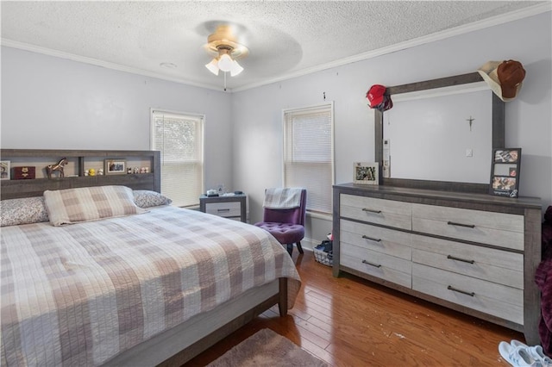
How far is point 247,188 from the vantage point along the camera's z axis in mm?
4621

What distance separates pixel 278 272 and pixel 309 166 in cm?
198

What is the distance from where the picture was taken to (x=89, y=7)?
6.95 feet

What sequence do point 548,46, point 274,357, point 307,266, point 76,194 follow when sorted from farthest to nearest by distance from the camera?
point 307,266
point 76,194
point 548,46
point 274,357

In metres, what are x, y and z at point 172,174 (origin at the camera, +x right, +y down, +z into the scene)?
(-1.53, -0.13, 4.09)

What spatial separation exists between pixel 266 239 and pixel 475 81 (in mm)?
2275

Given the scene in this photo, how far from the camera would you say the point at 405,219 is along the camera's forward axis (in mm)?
2457

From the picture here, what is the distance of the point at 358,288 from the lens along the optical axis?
9.05 ft

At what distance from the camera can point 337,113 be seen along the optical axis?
344cm

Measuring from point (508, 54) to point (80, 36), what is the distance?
3.82 metres

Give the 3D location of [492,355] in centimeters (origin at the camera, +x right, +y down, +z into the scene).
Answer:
(141, 112, 181)

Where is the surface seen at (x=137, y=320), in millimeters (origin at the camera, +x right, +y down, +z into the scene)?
(-690, 681, 1382)

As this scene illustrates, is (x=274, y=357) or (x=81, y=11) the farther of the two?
(x=81, y=11)

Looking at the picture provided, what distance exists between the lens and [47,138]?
2.98m

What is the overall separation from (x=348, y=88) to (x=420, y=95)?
83cm

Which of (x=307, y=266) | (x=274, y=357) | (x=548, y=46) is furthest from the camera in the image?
(x=307, y=266)

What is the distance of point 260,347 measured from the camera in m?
1.88

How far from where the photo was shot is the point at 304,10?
2.19m

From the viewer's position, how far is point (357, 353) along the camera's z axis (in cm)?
185

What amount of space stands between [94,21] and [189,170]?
7.44 ft

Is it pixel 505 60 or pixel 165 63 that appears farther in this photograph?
pixel 165 63

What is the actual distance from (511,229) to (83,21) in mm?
3701
